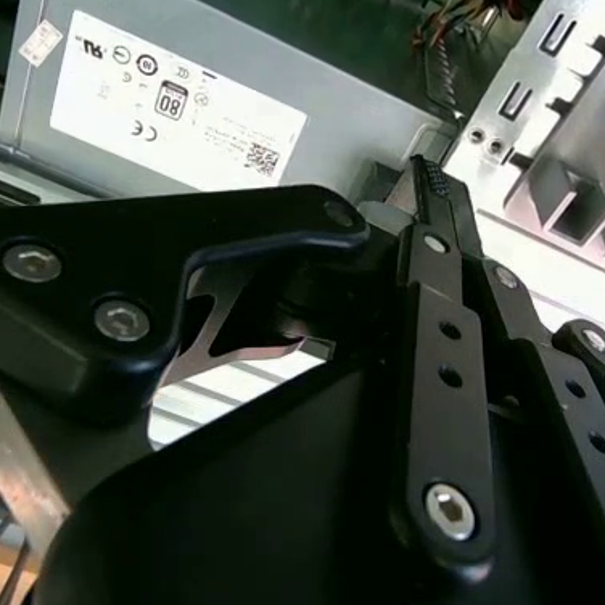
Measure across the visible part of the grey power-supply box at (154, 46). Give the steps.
Real size ≈ 14.2 cm
Edges: (13, 44), (414, 51)
Size in the image = √((414 − 13)² + (51 − 44)²) = 401 px
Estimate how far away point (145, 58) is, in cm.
20.0
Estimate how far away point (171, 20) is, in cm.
19.3
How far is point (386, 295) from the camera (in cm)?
10.9
